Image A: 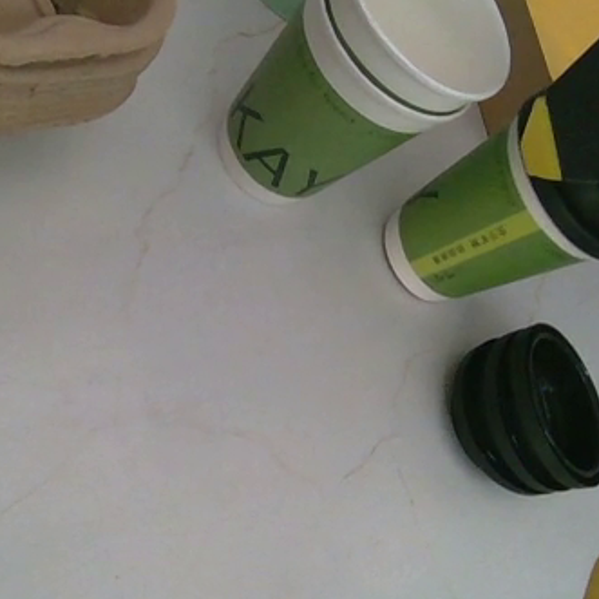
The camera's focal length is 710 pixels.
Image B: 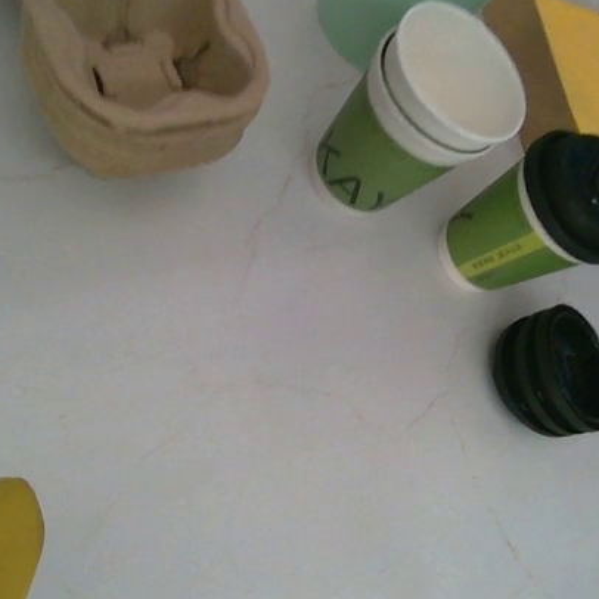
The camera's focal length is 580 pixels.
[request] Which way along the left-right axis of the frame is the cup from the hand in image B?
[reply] right
